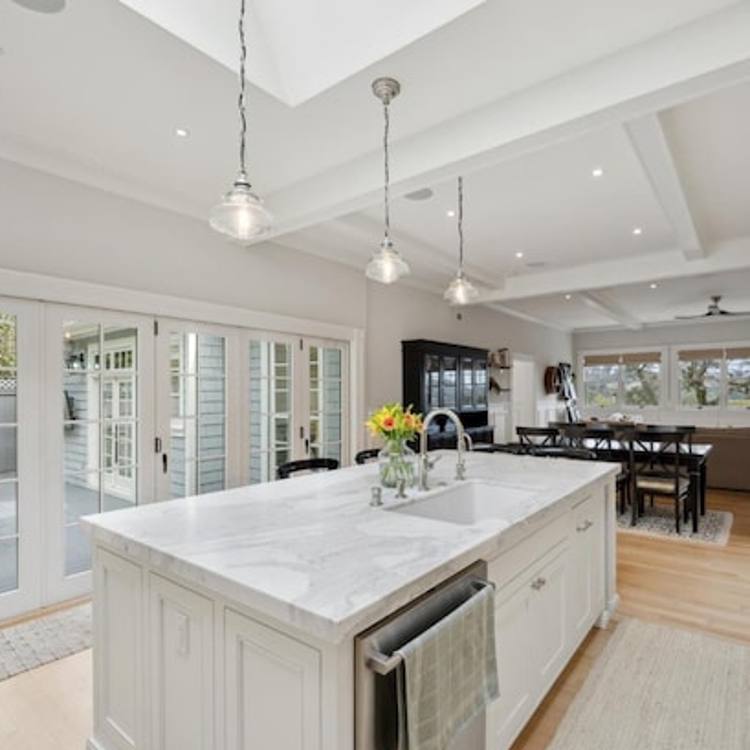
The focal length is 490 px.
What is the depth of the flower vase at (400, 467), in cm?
225.9
